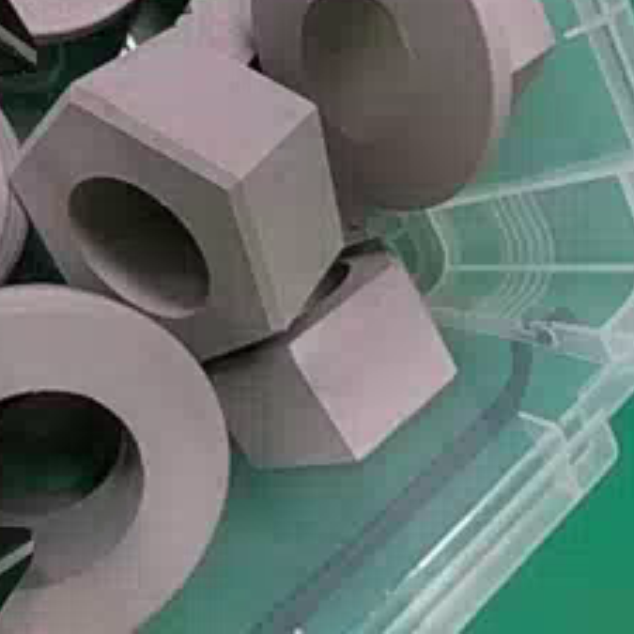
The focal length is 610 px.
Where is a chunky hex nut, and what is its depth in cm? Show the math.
Pixel: (173, 187)
Opposite edges: (50, 113), (324, 269)
Apparent span = √((324 - 50)² + (269 - 113)²) = 315 px
Physical span ≈ 8.9 cm
Distance = focal length × physical span / apparent span = 610 × 8.9 / 315 = 17.2 cm
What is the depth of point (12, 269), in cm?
19.6
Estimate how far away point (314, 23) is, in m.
0.190
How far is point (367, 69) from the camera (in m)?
0.191
